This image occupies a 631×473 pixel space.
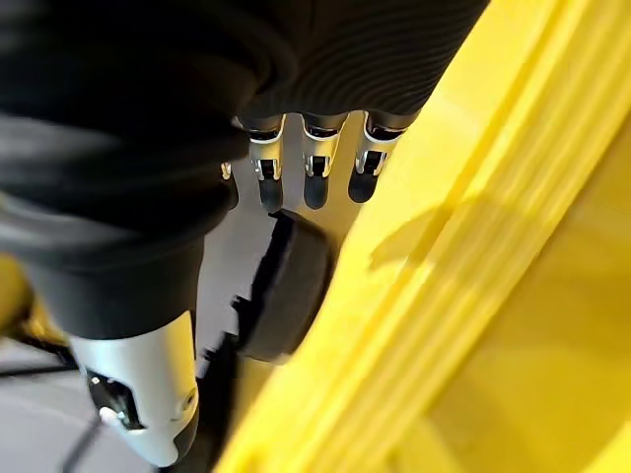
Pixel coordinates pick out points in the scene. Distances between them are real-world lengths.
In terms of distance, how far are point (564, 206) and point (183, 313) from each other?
0.206 meters

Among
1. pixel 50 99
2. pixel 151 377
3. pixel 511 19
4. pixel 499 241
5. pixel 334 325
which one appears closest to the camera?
pixel 50 99

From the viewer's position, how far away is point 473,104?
0.159 m

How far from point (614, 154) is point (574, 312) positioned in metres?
0.102

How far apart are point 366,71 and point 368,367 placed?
0.172 meters

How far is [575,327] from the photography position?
203 millimetres

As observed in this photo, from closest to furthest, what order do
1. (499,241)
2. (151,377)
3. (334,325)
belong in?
(151,377) → (499,241) → (334,325)

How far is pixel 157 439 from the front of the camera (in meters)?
0.090

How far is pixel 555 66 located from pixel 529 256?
102 millimetres

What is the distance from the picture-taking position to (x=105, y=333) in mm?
66

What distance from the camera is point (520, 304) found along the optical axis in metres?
0.220

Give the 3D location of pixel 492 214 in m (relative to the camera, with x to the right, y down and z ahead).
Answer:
(0.106, -0.021, 0.172)

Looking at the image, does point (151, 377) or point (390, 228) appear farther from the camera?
point (390, 228)

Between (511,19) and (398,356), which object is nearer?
(511,19)

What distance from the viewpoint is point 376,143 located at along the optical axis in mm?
136

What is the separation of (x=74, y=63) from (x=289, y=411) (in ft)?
0.845

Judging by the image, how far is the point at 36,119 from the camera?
1.59 inches

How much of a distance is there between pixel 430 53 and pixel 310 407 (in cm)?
21.5

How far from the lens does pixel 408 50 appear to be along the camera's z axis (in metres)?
0.070

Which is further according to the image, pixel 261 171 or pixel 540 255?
pixel 540 255

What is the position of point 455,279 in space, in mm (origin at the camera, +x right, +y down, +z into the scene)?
(93, 16, 185)

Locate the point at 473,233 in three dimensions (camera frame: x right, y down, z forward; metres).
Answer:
(0.097, -0.010, 0.175)

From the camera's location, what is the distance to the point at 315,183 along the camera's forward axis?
176mm
